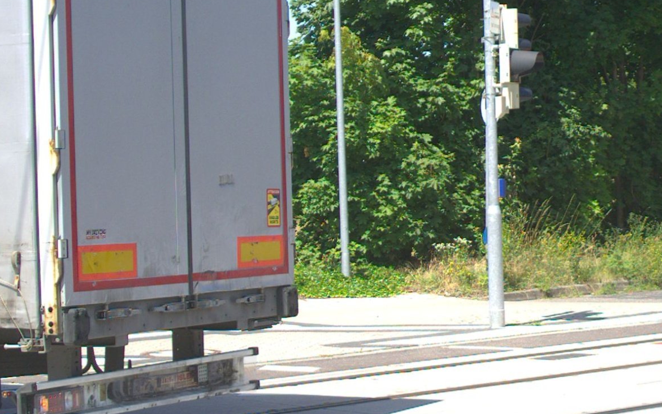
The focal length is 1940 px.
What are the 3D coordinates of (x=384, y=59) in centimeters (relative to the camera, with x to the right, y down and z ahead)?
(78, -211, 2798)

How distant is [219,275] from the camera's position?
11.4 m

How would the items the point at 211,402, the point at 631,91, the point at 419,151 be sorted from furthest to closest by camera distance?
the point at 631,91
the point at 419,151
the point at 211,402

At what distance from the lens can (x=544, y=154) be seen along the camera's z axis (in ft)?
96.8

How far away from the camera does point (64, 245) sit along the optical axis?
1066cm

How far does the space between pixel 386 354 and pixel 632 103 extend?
42.3 feet

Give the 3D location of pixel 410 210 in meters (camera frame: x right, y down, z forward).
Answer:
(1.15, 0.05, 28.14)

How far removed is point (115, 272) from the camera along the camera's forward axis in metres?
10.5

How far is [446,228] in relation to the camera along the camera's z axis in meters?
28.3

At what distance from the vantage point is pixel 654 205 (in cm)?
3212

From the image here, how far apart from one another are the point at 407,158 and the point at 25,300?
1785 cm

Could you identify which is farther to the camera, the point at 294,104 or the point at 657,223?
the point at 657,223

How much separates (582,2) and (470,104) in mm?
2542

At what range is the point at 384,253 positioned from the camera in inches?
1131

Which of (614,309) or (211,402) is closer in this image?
(211,402)

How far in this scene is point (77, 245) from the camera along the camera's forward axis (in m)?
10.7

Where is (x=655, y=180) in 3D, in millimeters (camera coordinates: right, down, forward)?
(5256, -431, 31265)

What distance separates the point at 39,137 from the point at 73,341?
1.36 metres

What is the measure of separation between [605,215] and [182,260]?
1975cm

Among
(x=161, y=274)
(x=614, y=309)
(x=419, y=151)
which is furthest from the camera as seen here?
(x=419, y=151)

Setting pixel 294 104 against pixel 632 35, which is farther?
pixel 632 35

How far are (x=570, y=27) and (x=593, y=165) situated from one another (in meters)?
2.19

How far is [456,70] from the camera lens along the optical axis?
95.0 ft
